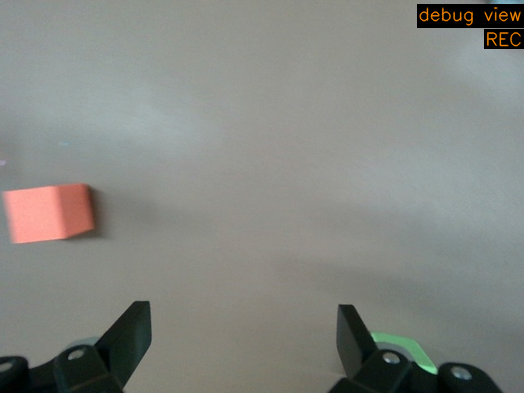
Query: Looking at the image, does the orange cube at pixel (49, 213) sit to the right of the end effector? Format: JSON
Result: {"result": false}
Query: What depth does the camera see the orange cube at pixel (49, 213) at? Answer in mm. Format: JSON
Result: {"result_mm": 359}
